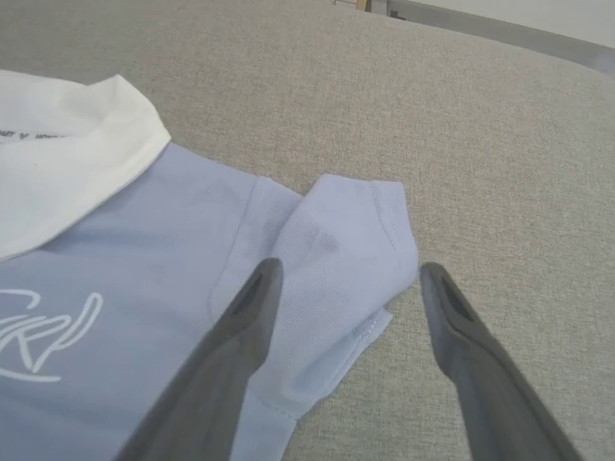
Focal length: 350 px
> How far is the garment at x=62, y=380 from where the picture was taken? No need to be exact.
0.14 m
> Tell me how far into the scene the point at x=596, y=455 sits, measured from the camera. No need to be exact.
0.15 m
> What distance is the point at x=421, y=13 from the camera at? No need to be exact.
0.90 m
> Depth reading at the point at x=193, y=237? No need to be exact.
0.19 m
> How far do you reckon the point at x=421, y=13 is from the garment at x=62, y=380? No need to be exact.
1.07 m
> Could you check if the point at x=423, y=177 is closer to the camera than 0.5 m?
Yes
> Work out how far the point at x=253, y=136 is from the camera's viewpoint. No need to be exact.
0.23 m
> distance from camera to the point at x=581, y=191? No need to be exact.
0.23 m
